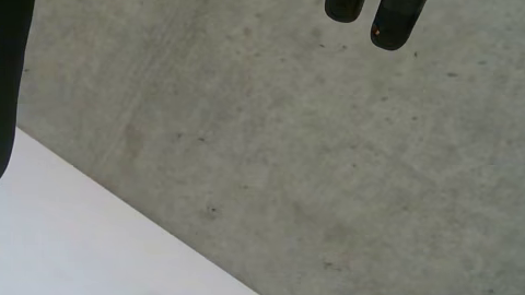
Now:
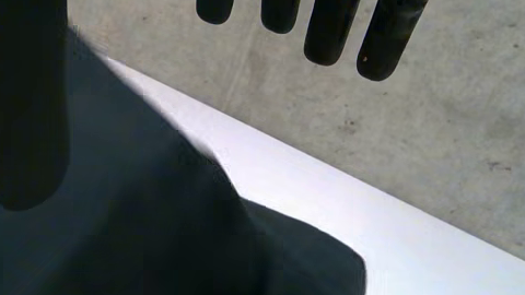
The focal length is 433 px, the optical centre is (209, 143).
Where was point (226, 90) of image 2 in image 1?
[100, 158]
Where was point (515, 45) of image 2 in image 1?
[353, 164]
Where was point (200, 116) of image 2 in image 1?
[68, 182]
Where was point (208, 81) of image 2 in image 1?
[82, 146]
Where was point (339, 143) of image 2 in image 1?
[200, 226]
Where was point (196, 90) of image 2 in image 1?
[69, 152]
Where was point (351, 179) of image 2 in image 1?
[206, 263]
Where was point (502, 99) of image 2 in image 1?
[339, 209]
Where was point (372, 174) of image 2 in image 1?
[226, 259]
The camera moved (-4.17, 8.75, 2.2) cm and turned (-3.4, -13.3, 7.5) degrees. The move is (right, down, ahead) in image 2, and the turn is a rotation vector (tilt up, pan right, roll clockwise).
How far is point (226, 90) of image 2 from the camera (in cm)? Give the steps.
In image 1: (100, 158)
Lens distortion: small
Without the rotation = (100, 158) rotated by (3.4, 13.3, -7.5) degrees = (204, 139)
Shift in y = 139 - 90 = 49 px
Pixels from centre = 139 - 143 = -4 px
Depth = (focal length · move down - pixels from centre · move ahead) / shift = (433 · 8.75 - (-4) · 2.2) / 49 = (3788.75 - (-8.8)) / 49 = 3797.55 / 49 = 77.5 cm
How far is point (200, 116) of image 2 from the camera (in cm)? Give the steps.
In image 1: (68, 182)
Lens distortion: small
Without the rotation = (68, 182) rotated by (3.4, 13.3, -7.5) degrees = (177, 166)
Shift in y = 166 - 116 = 50 px
Pixels from centre = 166 - 143 = 23 px
Depth = (focal length · move down - pixels from centre · move ahead) / shift = (433 · 8.75 - 23 · 2.2) / 50 = (3788.75 - 50.6) / 50 = 3738.15 / 50 = 74.8 cm
